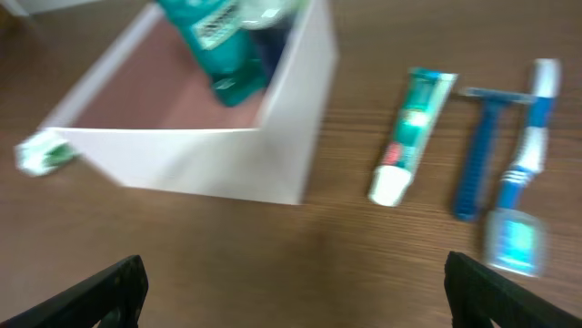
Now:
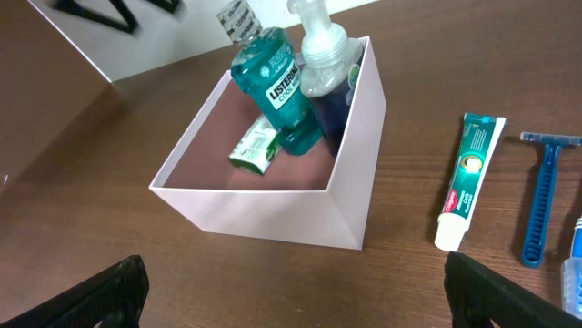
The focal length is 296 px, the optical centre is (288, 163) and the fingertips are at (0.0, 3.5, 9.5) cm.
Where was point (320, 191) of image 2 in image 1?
[252, 130]
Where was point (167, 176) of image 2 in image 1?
[77, 114]
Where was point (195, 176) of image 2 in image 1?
[116, 120]
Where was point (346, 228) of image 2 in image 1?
[281, 179]
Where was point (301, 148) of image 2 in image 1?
[234, 99]
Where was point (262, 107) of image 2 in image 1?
[189, 45]
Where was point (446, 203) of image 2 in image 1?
[386, 156]
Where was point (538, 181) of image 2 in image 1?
[477, 138]
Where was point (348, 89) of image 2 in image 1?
[294, 27]
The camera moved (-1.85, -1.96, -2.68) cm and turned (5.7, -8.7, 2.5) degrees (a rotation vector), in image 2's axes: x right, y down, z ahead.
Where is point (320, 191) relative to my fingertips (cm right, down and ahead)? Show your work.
Same point in image 1: (252, 130)
Lens distortion: small
Without the rotation = (252, 130) rotated by (-5.7, 8.7, -2.5) degrees = (296, 160)
Shift in y = 160 - 191 = -31 px
Pixels from centre = 160 - 163 = -3 px
Depth = (focal length * move down - pixels from centre * move ahead) / shift = (296 * (-1.96) - (-3) * (-2.68)) / (-31) = (-580.16 - 8.04) / (-31) = -588.2 / (-31) = 19.0 cm
Right of the camera = (x - centre x) * depth / focal length = (320 - 288) * 19.0 / 296 = 2.1 cm
Down from the camera = (y - centre y) * depth / focal length = (191 - 163) * 19.0 / 296 = 1.8 cm
Offset = (right, down, depth) - fingertips = (2.1, 1.8, 19.0) - (0.0, 3.5, 9.5) = (2.1, -1.7, 9.5) cm
Would closing now pinch that exact spot? no
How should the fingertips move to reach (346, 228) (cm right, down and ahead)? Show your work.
Same point in image 1: (281, 179)
Lens distortion: small
Without the rotation = (281, 179) rotated by (-5.7, 8.7, -2.5) degrees = (328, 208)
Shift in y = 208 - 228 = -20 px
Pixels from centre = 208 - 163 = 45 px
Depth = (focal length * move down - pixels from centre * move ahead) / shift = (296 * (-1.96) - 45 * (-2.68)) / (-20) = (-580.16 - (-120.6)) / (-20) = -459.56 / (-20) = 23.0 cm
Right of the camera = (x - centre x) * depth / focal length = (346 - 288) * 23.0 / 296 = 4.5 cm
Down from the camera = (y - centre y) * depth / focal length = (228 - 163) * 23.0 / 296 = 5.1 cm
Offset = (right, down, depth) - fingertips = (4.5, 5.1, 23.0) - (0.0, 3.5, 9.5) = (4.5, 1.6, 13.5) cm
Would closing now pinch that exact spot? no
